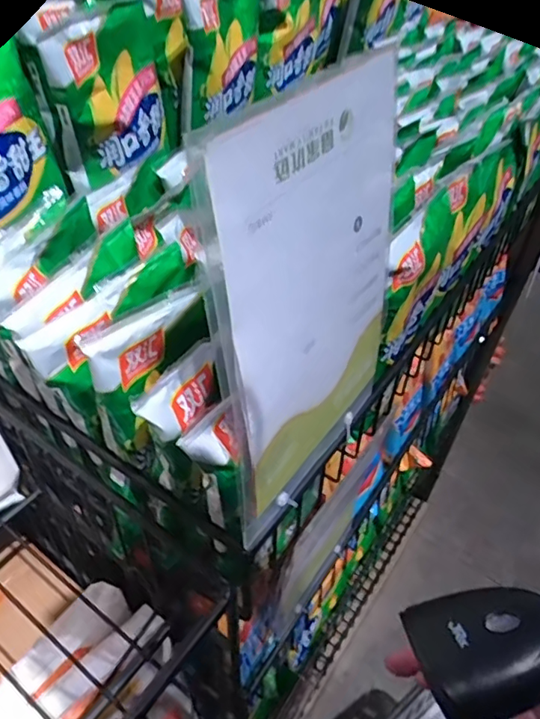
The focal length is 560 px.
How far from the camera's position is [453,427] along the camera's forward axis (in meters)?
1.247

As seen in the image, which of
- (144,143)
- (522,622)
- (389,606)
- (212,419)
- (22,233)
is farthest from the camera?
(389,606)

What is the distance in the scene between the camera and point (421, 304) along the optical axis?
422 millimetres

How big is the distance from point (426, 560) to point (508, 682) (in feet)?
4.269

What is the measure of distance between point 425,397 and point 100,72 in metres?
0.586

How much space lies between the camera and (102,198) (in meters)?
0.414

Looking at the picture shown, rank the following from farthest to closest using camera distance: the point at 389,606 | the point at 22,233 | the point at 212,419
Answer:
the point at 389,606 > the point at 22,233 > the point at 212,419

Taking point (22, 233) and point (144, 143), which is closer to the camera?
point (22, 233)

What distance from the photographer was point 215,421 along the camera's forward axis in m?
0.267

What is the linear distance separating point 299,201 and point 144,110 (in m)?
0.243

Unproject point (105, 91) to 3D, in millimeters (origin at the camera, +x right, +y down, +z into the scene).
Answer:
(-113, -185, 383)

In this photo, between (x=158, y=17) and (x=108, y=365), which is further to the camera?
(x=158, y=17)

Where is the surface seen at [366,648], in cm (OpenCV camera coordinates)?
(23.0, 68.5, 131.8)

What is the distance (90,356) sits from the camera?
10.85 inches

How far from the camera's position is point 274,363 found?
25.9 cm

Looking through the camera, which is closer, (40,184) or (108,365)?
(108,365)

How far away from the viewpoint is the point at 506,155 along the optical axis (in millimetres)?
522

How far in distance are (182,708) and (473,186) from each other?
506 millimetres

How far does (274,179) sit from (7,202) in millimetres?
239

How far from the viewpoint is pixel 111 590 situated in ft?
1.390

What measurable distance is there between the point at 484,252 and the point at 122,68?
1.256 feet

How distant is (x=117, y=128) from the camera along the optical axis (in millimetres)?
401

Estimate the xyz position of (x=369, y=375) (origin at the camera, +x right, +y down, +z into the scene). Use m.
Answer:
(0.069, 0.011, 0.382)
